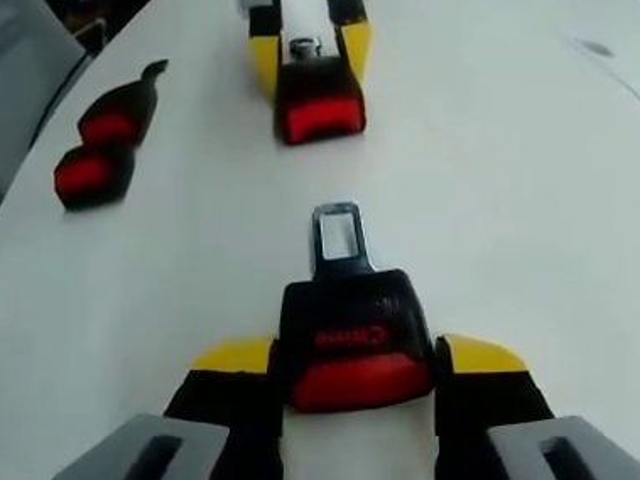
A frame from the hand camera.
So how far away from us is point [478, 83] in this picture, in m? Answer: 0.228
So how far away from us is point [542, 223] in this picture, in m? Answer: 0.150
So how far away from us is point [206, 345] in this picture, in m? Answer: 0.139
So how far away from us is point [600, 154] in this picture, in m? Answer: 0.170
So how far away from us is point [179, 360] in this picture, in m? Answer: 0.136
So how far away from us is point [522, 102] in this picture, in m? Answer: 0.210
